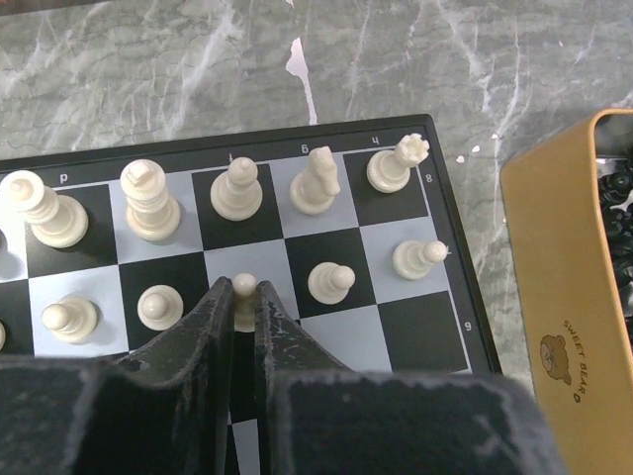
Guess how far the board at x=406, y=324 is from the lens. I need it in m. Tell me briefly.
The board at x=406, y=324 has a depth from the camera of 0.17 metres.
hmm, the board at x=406, y=324... left of my hand or right? Tell me briefly.
The board at x=406, y=324 is positioned to the gripper's right.
